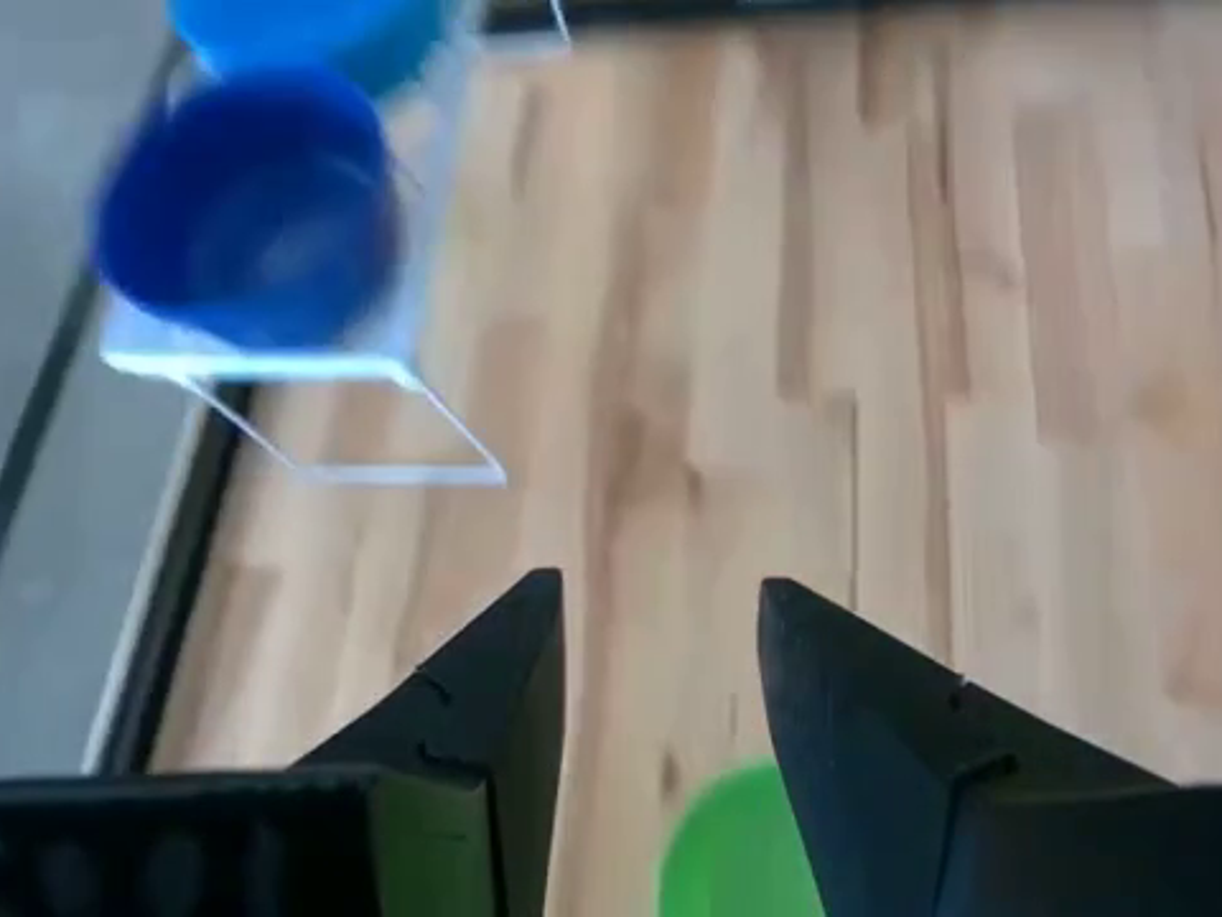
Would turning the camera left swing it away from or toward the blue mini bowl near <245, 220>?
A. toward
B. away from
A
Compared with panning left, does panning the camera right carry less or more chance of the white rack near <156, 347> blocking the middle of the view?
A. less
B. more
A
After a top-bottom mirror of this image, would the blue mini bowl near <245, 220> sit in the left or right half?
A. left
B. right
A
